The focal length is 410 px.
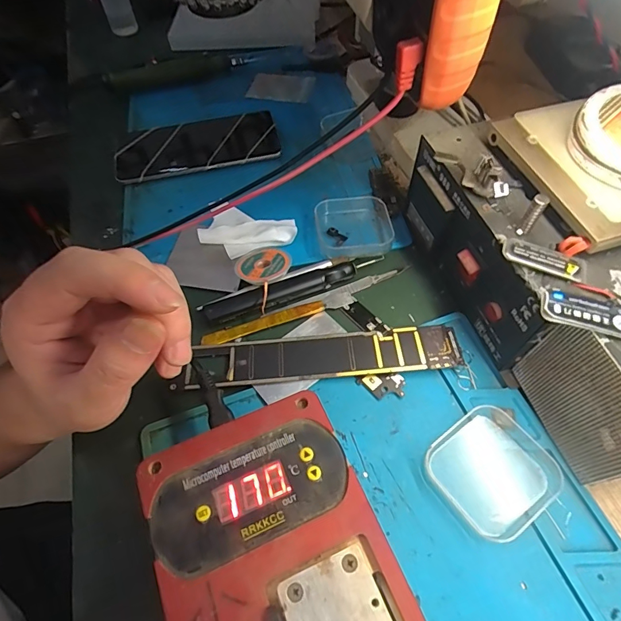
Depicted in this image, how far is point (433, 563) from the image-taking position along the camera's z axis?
9.12 inches

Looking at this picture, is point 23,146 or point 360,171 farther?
point 23,146

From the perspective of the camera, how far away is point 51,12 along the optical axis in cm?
67.8

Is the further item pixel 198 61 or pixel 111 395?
pixel 198 61

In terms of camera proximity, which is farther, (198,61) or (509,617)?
(198,61)

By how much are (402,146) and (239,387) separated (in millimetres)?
285

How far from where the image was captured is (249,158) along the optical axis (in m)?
0.408

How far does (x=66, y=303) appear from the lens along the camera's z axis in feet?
0.542

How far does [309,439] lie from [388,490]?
75 mm

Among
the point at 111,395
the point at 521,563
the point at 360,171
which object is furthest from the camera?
the point at 360,171

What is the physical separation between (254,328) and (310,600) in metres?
0.183

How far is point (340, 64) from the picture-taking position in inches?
19.56

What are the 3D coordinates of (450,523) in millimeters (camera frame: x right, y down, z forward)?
(82, 125, 241)

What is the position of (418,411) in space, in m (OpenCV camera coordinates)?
(0.073, 0.068, 0.277)

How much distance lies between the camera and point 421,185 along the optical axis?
32.1 cm

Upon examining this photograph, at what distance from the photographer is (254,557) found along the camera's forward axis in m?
0.187

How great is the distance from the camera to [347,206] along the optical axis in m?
0.371

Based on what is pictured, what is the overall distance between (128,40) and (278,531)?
0.650 meters

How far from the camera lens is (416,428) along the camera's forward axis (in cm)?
27.1

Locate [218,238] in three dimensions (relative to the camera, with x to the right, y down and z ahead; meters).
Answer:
(-0.080, -0.063, 0.359)

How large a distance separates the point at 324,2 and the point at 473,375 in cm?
55.5

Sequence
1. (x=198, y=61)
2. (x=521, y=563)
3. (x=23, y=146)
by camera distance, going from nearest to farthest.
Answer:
1. (x=521, y=563)
2. (x=198, y=61)
3. (x=23, y=146)

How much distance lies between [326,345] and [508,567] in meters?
0.171
